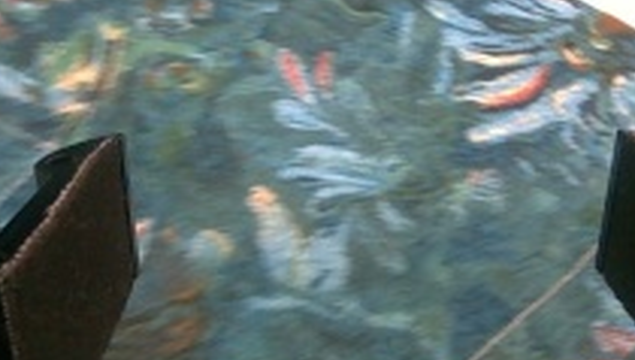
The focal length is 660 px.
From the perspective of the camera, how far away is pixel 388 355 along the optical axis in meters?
0.145

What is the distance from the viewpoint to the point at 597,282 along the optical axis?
0.504 feet

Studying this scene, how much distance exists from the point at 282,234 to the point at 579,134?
0.086 metres

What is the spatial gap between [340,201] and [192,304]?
4.5 centimetres

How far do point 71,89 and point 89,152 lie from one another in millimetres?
109

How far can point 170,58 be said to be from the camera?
0.640ft

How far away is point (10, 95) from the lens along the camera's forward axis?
7.62 inches

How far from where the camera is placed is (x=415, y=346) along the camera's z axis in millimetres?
146

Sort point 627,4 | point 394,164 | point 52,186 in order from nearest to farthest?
point 52,186
point 394,164
point 627,4

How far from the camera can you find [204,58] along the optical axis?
194mm

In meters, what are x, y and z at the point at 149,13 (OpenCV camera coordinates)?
(-0.054, -0.053, 0.209)

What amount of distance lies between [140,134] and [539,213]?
10.6cm

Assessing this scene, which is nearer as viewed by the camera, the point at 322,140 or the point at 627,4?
the point at 322,140

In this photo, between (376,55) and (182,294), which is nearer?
(182,294)

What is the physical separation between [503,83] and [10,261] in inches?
6.09

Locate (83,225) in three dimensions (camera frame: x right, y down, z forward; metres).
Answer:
(-0.031, 0.006, 0.088)

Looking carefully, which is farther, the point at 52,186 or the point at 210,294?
the point at 210,294

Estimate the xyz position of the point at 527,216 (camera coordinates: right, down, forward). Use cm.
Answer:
(5.2, 0.9, 16.4)

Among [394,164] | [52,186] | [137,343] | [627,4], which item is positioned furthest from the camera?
[627,4]

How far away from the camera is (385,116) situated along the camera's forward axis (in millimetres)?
184

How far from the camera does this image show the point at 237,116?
0.181 metres

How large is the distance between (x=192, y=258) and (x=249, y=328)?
0.022m

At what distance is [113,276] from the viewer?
9.7 cm
